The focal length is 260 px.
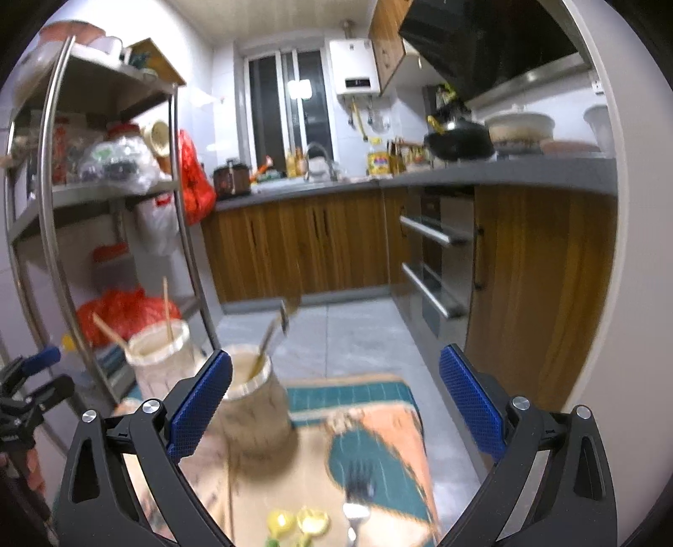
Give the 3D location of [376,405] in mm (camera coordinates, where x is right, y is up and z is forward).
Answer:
(46, -153, 284)

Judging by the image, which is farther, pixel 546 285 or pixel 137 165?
pixel 137 165

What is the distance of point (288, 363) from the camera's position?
3.941 ft

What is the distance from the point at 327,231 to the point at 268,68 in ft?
5.675

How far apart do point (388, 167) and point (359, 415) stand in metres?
1.789

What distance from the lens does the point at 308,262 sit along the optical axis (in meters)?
1.654

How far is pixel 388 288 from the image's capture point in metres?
1.737

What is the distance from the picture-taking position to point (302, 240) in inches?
63.19

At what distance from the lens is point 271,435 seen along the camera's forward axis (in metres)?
0.222

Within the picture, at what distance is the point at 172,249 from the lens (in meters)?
1.074

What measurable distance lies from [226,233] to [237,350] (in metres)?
1.494

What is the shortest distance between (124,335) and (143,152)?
0.484 meters

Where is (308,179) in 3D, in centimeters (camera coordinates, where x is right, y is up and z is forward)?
(-21.9, 75.6, 187.2)

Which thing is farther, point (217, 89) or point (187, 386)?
point (217, 89)

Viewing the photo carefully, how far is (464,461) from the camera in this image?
57.8 centimetres

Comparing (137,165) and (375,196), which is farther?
(375,196)

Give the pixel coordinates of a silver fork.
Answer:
[356,505]

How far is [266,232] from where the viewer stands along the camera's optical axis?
1580 mm
